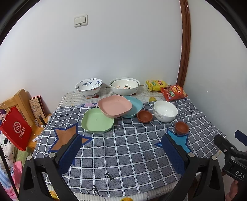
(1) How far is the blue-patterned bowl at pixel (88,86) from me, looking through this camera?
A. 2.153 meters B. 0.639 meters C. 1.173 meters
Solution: B. 0.639 meters
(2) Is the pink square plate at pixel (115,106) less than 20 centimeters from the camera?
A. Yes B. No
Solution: B. No
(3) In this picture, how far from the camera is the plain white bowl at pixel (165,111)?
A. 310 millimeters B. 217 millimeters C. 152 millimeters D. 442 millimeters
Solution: D. 442 millimeters
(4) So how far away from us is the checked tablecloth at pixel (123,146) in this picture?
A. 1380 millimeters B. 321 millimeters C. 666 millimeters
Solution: B. 321 millimeters
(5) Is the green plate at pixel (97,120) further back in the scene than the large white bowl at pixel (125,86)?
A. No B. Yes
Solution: A. No
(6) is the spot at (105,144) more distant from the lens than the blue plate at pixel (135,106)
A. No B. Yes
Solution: A. No
